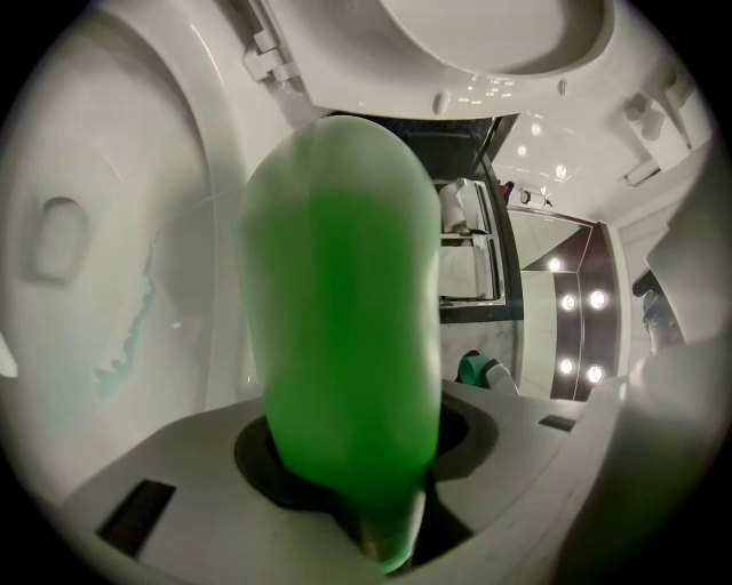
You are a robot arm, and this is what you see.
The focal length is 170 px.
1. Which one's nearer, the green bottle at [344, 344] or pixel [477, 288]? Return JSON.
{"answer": "green bottle at [344, 344]"}
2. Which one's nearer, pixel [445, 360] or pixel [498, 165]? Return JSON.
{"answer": "pixel [445, 360]"}
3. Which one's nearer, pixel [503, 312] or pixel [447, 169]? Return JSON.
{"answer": "pixel [503, 312]"}
